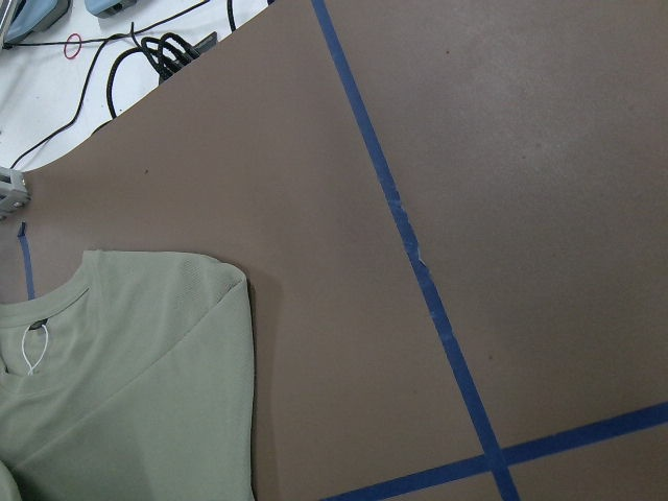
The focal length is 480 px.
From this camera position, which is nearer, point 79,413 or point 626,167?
point 626,167

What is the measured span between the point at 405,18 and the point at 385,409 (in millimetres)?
289

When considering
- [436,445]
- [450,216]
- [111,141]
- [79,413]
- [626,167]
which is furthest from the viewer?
[111,141]

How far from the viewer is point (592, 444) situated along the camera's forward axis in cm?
27.2

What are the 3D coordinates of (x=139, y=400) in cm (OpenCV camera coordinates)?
(-17.0, 13.2, 41.9)

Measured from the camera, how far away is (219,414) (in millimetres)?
378

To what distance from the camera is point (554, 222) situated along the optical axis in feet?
0.982

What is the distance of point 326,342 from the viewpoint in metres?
0.353

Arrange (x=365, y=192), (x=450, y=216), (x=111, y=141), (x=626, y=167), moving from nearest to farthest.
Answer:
(x=626, y=167) → (x=450, y=216) → (x=365, y=192) → (x=111, y=141)

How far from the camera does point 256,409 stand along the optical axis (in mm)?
369

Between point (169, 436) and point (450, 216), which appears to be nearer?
point (450, 216)

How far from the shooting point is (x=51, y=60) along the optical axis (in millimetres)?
747

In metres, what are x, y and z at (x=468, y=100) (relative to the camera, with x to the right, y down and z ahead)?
(0.093, -0.103, 0.337)

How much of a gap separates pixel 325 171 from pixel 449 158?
0.318 ft

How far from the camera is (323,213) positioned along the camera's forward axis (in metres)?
0.373

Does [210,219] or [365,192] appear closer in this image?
[365,192]

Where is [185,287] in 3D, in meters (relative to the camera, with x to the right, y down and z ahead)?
(-0.130, 0.033, 0.417)

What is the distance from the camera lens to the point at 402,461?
316mm

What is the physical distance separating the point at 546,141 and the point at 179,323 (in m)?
0.318

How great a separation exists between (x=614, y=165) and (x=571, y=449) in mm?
169

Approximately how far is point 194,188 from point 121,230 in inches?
3.69

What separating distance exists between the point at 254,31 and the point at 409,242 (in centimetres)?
24.8

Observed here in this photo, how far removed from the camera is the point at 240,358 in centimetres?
37.3
